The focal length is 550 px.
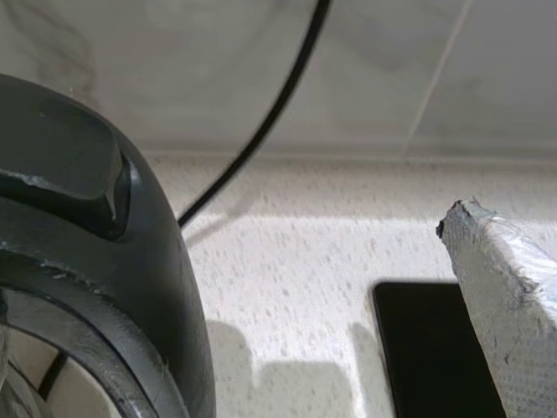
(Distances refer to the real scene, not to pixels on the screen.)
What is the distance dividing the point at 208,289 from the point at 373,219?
12.9cm

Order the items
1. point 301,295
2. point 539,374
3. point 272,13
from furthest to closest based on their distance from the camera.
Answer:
point 301,295, point 272,13, point 539,374

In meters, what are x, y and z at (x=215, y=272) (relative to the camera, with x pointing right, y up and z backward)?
(-0.041, -0.041, -0.347)

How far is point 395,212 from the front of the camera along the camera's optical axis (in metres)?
0.39

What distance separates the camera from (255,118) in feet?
1.14

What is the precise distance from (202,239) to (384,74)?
0.494 feet

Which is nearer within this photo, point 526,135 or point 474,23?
point 474,23

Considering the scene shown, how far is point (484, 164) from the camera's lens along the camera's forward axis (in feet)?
1.30

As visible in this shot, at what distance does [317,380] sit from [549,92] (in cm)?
21.9

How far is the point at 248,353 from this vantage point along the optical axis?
1.035ft

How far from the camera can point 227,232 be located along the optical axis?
370 mm

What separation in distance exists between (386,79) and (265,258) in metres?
0.13

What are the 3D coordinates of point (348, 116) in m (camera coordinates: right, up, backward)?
(0.041, 0.057, -0.353)

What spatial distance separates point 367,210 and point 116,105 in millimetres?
184

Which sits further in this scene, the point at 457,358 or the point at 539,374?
the point at 457,358

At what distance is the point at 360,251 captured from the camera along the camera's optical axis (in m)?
0.38

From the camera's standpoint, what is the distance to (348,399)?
1.012 ft

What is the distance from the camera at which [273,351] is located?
320mm

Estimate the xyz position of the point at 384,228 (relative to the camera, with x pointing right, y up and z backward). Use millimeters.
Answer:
(71, -14, -393)

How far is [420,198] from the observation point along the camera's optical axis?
39.4cm

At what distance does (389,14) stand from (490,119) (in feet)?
0.35

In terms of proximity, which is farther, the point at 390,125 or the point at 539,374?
the point at 390,125

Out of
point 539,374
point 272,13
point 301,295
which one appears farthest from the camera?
point 301,295
